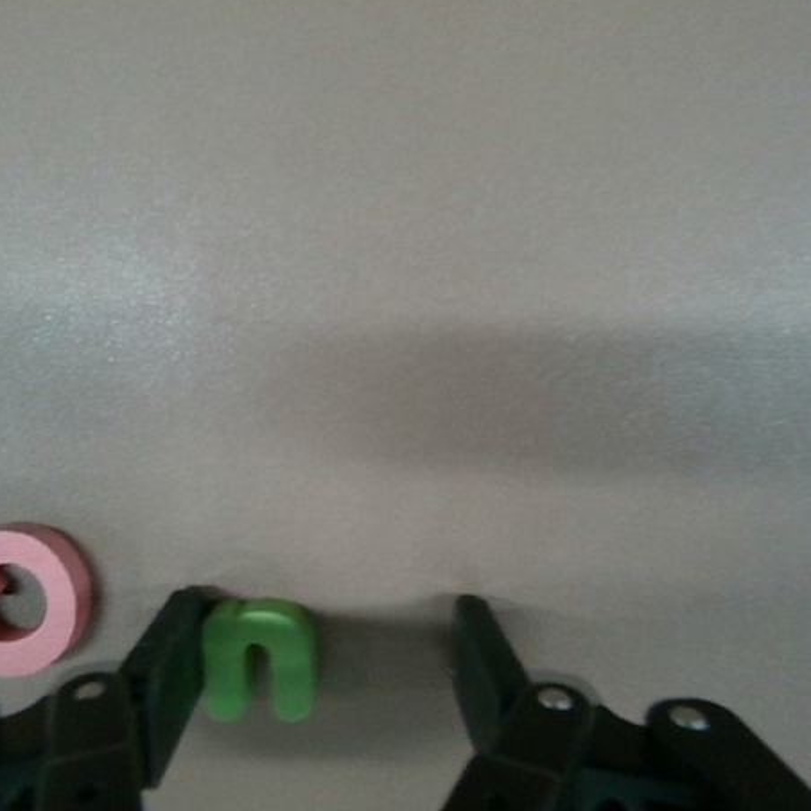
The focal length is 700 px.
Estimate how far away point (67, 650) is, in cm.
15.8
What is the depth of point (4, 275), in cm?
15.4
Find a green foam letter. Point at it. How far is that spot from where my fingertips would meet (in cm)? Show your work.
Where the fingertips would meet: pixel (328, 650), depth ≈ 16.4 cm
Green foam letter: pixel (268, 623), depth ≈ 14.8 cm
Ahead = object depth - fingertip depth = 14.8 - 16.4 = -1.6 cm
Right of the fingertips ≈ -1.2 cm
Down from the fingertips ≈ -1.2 cm
Total distance = √(ahead² + right² + down²) = √((-1.6)² + (-1.2)² + (-1.2)²) = 2.3 cm
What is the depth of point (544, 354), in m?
0.148
